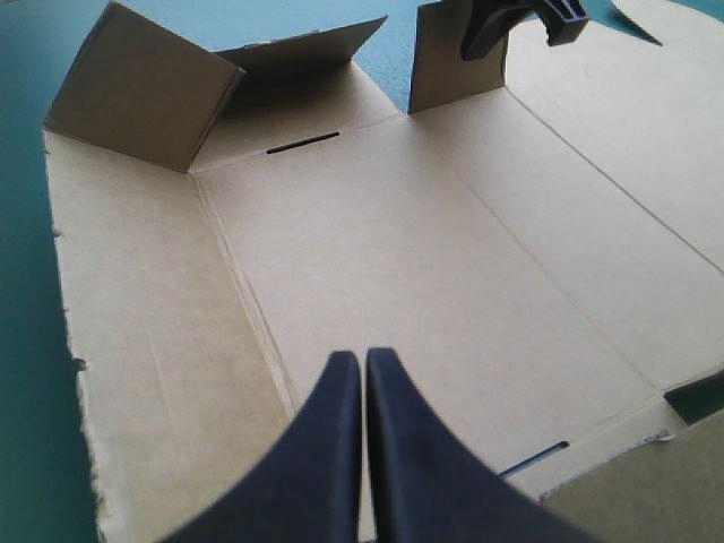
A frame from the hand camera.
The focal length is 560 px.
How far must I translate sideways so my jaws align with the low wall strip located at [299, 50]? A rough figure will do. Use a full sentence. With respect to the gripper tips, the lateral displacement of the low wall strip located at [299, 50] is 2 inches to the left.
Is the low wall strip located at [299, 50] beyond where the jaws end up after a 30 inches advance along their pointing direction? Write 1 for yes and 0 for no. 0
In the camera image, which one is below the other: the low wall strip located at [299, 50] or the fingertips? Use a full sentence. In the camera image, the fingertips are below the low wall strip located at [299, 50].
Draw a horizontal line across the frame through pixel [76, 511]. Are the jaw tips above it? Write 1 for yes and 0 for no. 1.
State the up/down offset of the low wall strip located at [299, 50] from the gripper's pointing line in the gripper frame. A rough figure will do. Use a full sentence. In the tool frame, the up-or-down offset from the tool line to the low wall strip located at [299, 50] is 2 inches up.
